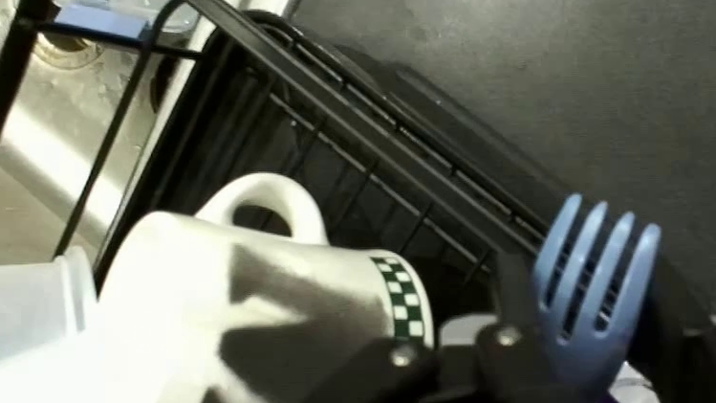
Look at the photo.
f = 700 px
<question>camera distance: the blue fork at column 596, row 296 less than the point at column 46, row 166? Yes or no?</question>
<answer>Yes</answer>
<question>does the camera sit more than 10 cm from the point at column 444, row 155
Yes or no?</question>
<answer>Yes</answer>
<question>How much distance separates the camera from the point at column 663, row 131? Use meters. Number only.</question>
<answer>0.261</answer>
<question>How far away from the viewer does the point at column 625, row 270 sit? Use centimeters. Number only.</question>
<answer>15.1</answer>
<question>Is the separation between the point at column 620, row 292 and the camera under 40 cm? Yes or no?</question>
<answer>Yes</answer>
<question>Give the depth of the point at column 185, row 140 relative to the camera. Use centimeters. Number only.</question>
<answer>31.8</answer>
